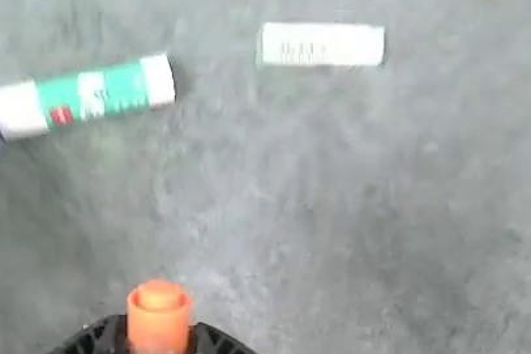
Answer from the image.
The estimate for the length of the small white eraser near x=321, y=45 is 7 cm.
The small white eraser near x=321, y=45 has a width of 2 cm.
